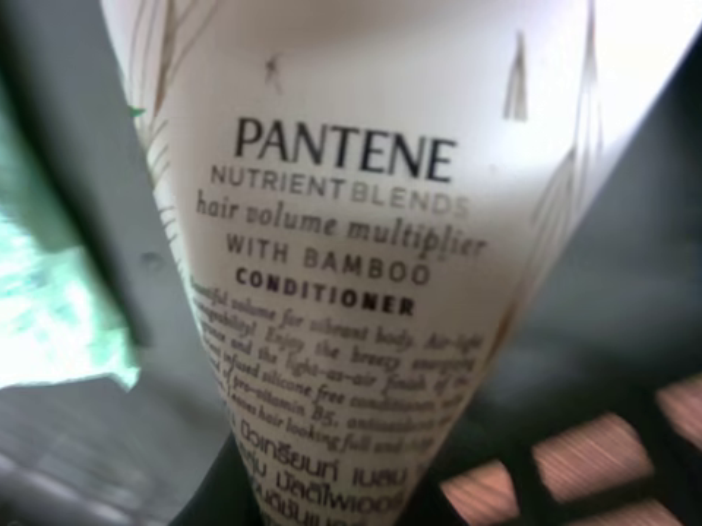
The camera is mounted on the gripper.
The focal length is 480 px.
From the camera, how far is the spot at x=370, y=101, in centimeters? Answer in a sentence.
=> The distance from the camera to the spot at x=370, y=101 is 5.1 cm.
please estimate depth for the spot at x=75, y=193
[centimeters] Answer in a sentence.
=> The spot at x=75, y=193 has a depth from the camera of 12.2 cm.
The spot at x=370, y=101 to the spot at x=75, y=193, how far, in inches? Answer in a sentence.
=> Measured point to point, the spot at x=370, y=101 and the spot at x=75, y=193 are 4.1 in apart.
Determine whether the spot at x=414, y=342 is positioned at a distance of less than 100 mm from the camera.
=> Yes.
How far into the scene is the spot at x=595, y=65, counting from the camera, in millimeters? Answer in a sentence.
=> From where the picture was taken, the spot at x=595, y=65 is about 54 mm away.
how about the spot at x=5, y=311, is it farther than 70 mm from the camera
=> Yes.
